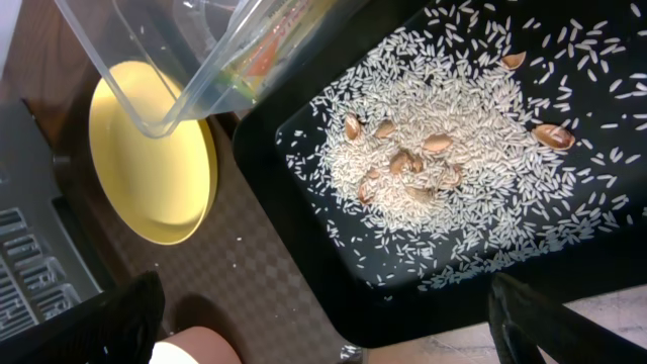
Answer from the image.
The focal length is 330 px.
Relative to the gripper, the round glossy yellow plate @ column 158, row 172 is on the left.
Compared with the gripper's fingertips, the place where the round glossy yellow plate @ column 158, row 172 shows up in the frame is higher.
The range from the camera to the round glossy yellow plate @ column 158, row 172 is 13.8 in.
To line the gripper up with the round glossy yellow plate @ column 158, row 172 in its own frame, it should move 6.9 in left and 2.6 in down.
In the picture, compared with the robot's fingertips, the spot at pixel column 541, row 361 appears lower.
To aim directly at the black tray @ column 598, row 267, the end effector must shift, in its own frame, down.
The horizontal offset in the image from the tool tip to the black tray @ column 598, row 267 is 5.9 in right.
